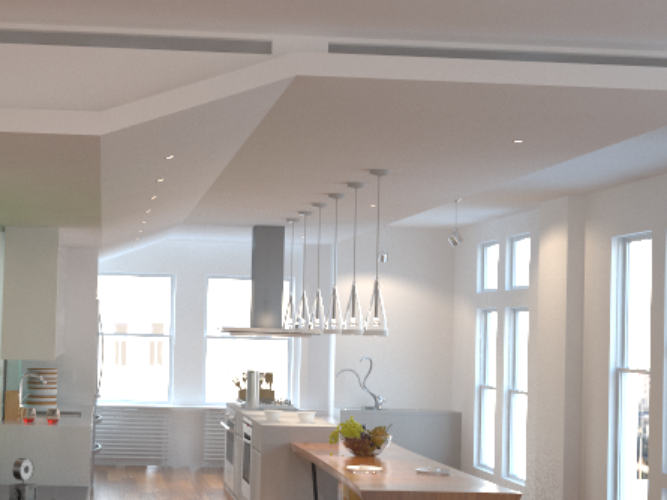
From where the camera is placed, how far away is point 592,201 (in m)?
10.8

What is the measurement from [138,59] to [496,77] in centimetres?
138

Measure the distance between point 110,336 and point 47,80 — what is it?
9965mm

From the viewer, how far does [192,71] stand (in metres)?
5.14

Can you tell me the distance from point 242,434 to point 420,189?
11.1ft

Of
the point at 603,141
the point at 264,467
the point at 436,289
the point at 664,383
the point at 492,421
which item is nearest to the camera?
the point at 603,141

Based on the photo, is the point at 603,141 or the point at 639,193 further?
the point at 639,193

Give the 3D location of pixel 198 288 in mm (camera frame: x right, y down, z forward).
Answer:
(-1518, 430, 14878)

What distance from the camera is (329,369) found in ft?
48.8

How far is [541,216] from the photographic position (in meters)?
11.6

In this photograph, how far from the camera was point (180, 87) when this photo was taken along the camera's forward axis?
5.00m

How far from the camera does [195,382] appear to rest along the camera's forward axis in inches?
583

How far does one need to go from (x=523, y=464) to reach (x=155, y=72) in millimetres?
8203

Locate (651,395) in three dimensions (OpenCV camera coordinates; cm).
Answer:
(221, 103, 955)

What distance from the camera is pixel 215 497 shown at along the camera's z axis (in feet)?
39.7

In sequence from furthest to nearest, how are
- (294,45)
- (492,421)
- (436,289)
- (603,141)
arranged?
(436,289) → (492,421) → (603,141) → (294,45)

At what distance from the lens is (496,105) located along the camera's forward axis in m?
5.71

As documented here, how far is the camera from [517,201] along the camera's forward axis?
11.5m

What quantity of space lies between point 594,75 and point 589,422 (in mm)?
5853

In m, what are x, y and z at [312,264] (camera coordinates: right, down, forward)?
(-0.24, 0.16, 15.02)

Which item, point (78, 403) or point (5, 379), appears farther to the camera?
point (78, 403)

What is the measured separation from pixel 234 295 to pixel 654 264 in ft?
21.2

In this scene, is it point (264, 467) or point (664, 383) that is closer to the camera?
point (664, 383)
